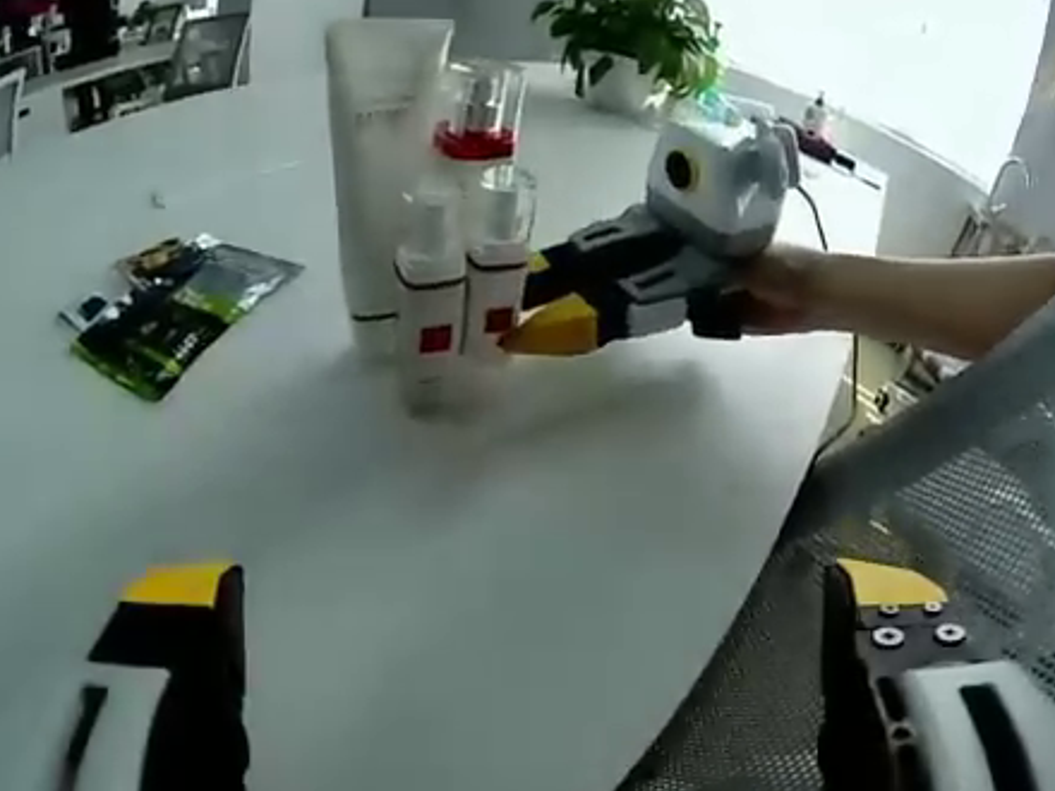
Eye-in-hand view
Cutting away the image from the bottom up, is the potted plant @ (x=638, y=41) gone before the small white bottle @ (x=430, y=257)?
no
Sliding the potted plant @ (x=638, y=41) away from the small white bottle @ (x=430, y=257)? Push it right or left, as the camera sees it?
right
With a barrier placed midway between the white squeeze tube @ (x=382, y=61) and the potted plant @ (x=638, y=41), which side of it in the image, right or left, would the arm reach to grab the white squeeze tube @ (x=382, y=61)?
left
